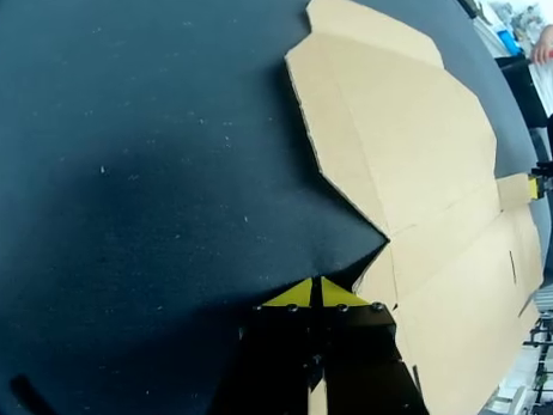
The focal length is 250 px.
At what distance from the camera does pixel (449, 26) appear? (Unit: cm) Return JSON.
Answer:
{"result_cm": 27.9}
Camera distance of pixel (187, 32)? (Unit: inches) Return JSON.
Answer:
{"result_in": 4.2}
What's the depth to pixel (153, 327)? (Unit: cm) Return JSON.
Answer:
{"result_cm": 8.1}
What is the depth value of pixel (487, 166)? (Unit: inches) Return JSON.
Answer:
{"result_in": 7.7}
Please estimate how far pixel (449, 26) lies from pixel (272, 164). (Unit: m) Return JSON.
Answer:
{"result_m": 0.456}
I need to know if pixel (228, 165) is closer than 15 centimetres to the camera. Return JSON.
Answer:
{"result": true}
